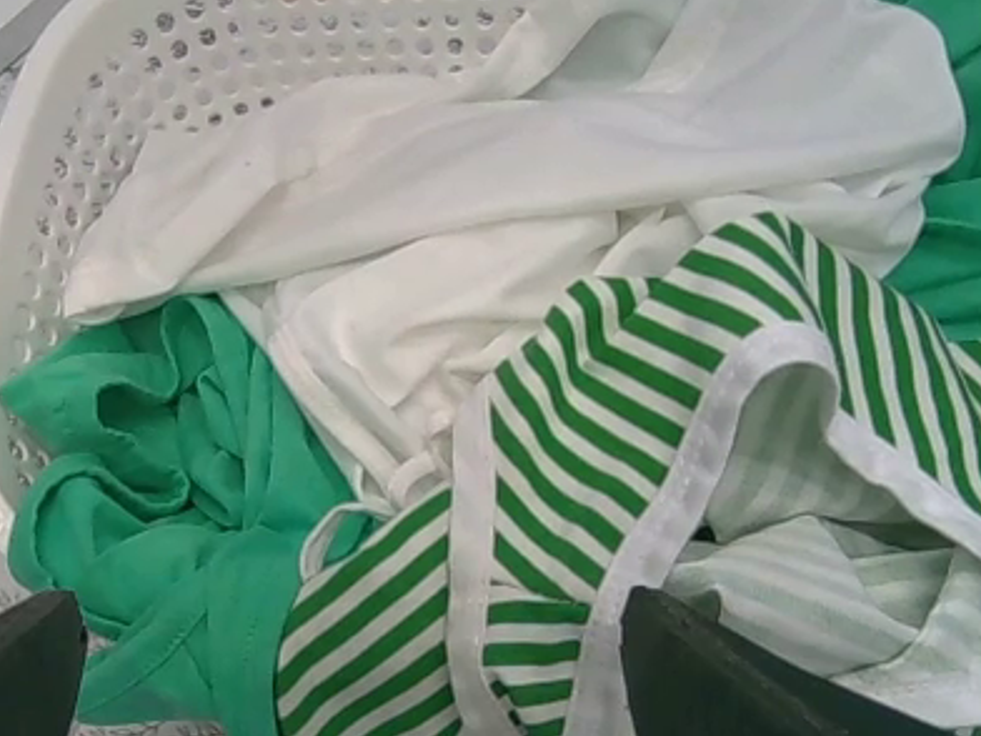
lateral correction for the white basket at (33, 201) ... Left: 108 millimeters
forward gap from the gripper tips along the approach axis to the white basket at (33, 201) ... 201 millimeters
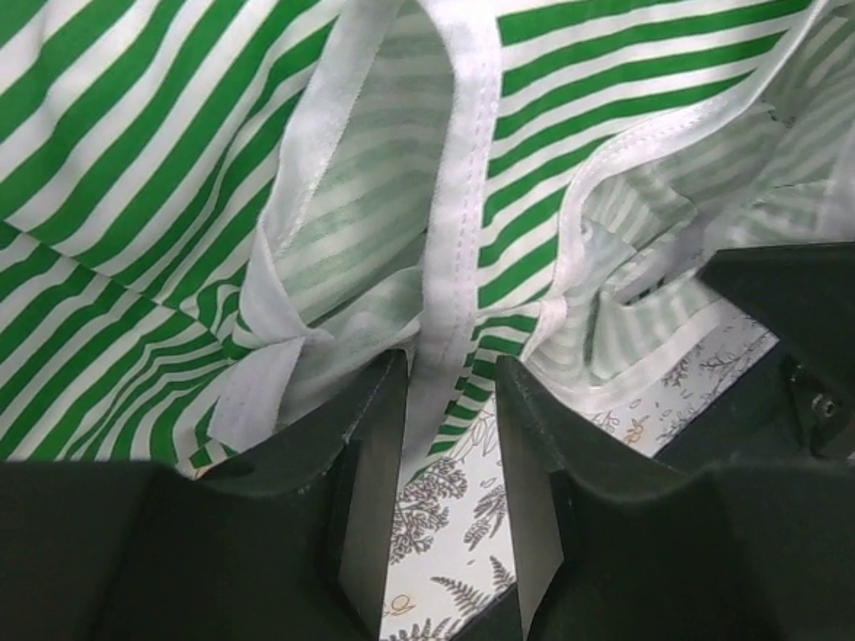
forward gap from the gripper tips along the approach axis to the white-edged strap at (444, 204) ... 7 millimeters
